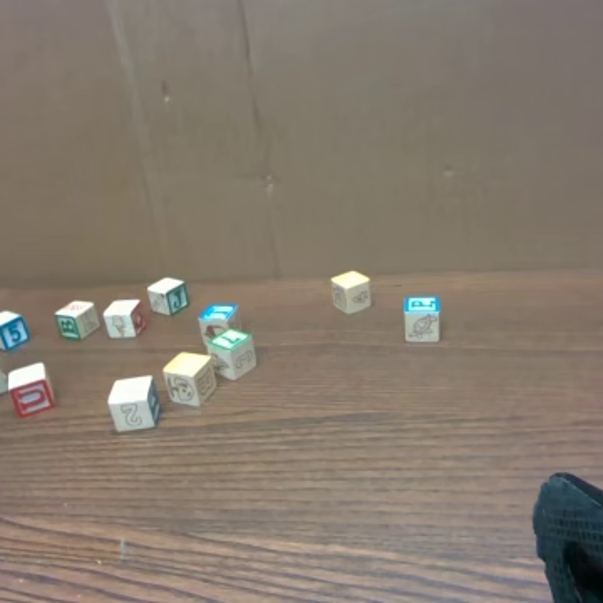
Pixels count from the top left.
Input: How far apart sideways are the gripper tips and the numbered cube seen at (x=134, y=404), and in what direction?
A. 10.9 cm right B. 10.9 cm left
Output: B
Input: Operator check: the lettered cube seen at (x=190, y=369) left or right of TCP?
A. left B. right
Output: A
Input: What is the forward (approach-axis) distance from the jaw tips to the numbered cube seen at (x=134, y=404)?
A. 26.8 cm B. 18.4 cm C. 39.1 cm
Output: A
Input: Please estimate how far the lettered cube seen at (x=190, y=369) lies ahead of the gripper tips along its pointing axis.
A. 15.3 cm B. 30.0 cm
Output: B
